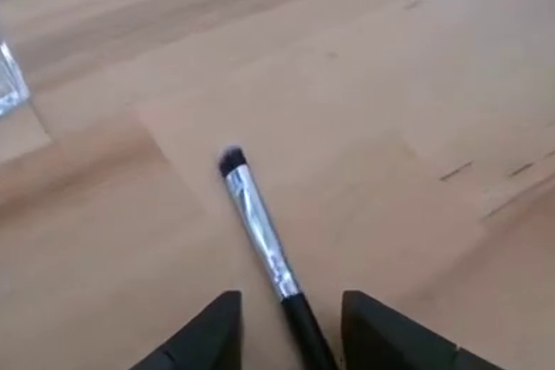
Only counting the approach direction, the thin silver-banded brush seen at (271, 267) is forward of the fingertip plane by 0.01m.
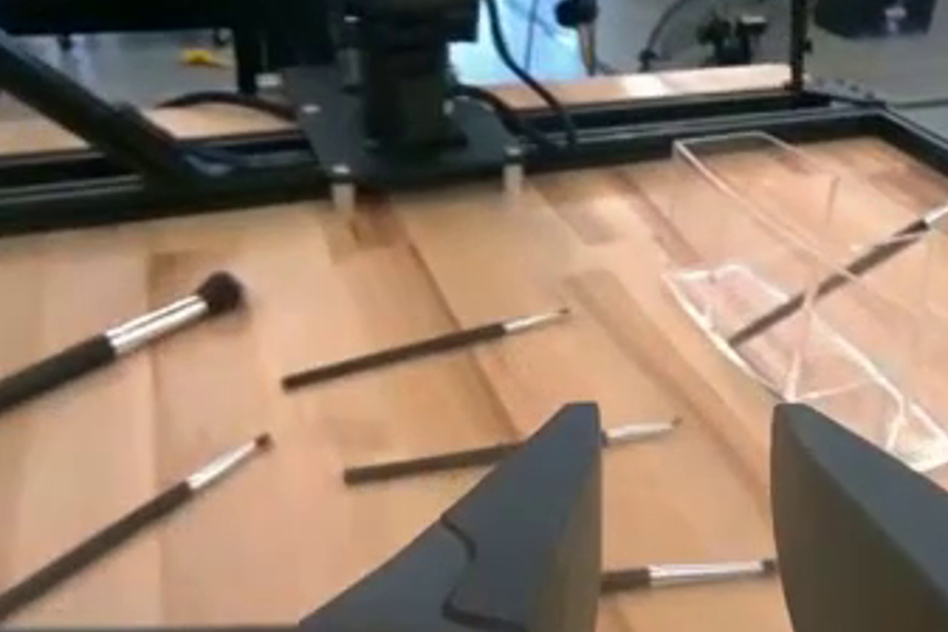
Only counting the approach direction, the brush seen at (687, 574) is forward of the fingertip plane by 0.17m.
